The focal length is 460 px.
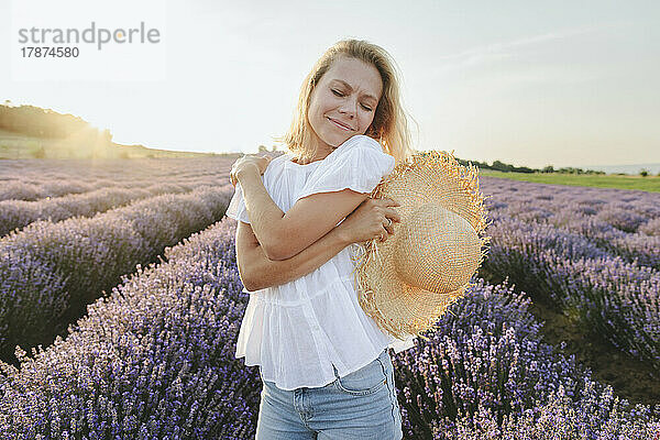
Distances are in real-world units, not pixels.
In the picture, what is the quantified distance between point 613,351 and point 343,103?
132 inches

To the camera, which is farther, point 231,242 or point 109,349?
point 231,242

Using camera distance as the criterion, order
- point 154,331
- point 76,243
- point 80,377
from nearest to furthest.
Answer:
point 80,377 < point 154,331 < point 76,243

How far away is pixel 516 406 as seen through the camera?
1.97m

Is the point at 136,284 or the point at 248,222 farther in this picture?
the point at 136,284

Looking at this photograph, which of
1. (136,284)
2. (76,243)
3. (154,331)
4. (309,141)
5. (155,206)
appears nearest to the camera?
(309,141)

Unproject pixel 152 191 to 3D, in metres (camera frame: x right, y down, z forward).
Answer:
(-3.84, -0.61, 9.99)

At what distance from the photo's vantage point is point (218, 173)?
59.0 ft

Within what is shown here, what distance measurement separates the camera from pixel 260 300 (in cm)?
127

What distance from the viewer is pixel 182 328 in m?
2.17

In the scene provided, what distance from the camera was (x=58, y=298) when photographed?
3373 mm

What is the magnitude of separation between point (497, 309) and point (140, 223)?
3916mm

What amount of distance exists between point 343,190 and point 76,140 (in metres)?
9.40

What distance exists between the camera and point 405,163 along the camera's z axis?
1.20 meters

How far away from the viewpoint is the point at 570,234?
5.18 m

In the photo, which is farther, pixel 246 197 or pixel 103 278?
pixel 103 278

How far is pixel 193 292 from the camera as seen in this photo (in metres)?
2.62

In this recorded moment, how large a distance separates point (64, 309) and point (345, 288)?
3.05m

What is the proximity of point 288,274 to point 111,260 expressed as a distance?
3668mm

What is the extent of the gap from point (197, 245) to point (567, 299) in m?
3.12

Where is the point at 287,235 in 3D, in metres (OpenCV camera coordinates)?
(-0.10, 0.04, 1.05)

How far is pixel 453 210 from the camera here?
1294 millimetres

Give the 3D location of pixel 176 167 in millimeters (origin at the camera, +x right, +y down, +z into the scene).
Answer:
(-6520, -2220, 19625)
